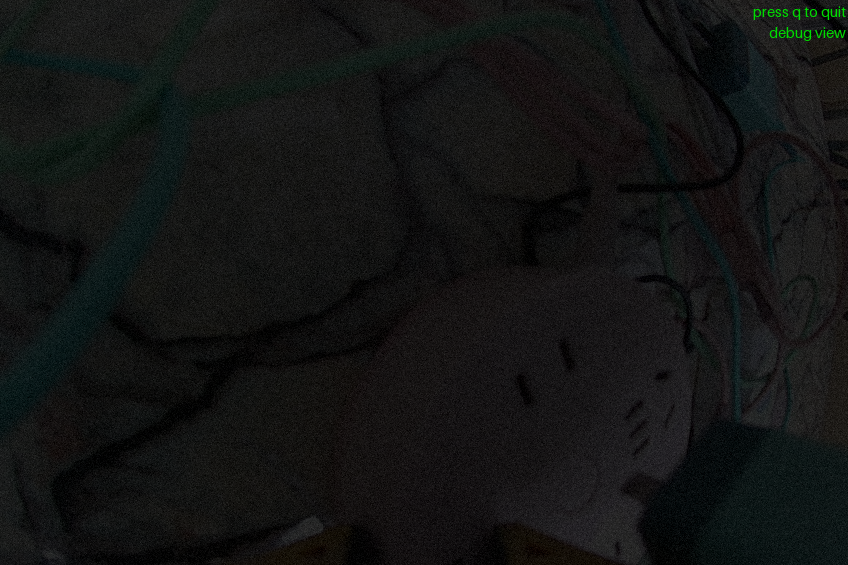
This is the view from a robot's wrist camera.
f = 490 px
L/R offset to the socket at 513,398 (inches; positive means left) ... -0.9
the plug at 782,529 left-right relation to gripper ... right
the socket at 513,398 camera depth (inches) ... 3.5
